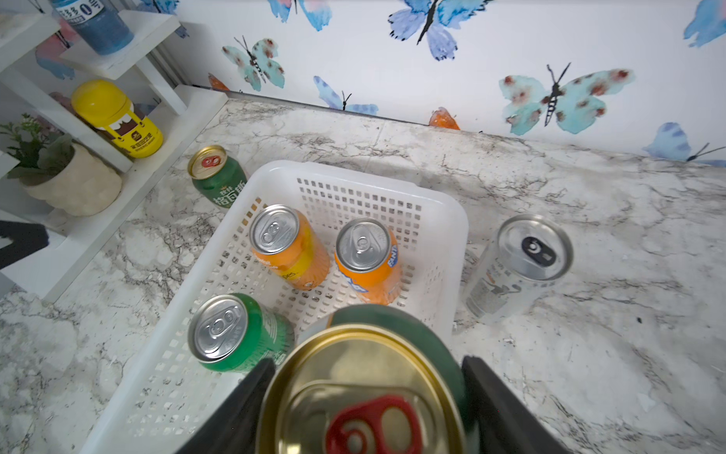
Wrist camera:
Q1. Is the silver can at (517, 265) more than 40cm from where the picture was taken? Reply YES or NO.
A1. NO

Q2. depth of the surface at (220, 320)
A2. The distance between the lens and the surface at (220, 320) is 23.2cm.

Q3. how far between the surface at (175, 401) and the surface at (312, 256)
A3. The Euclidean distance from the surface at (175, 401) to the surface at (312, 256) measures 19.1cm.

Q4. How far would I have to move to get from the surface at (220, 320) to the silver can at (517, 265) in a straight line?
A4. The 3D distance between the surface at (220, 320) and the silver can at (517, 265) comes to 25.1cm.

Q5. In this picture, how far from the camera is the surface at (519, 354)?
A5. The surface at (519, 354) appears at a camera distance of 29.2cm.

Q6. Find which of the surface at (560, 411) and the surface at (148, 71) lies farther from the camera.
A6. As for the surface at (560, 411) and the surface at (148, 71), the farther away is the surface at (148, 71).

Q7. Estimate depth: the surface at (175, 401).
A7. The surface at (175, 401) has a depth from the camera of 26.4cm.

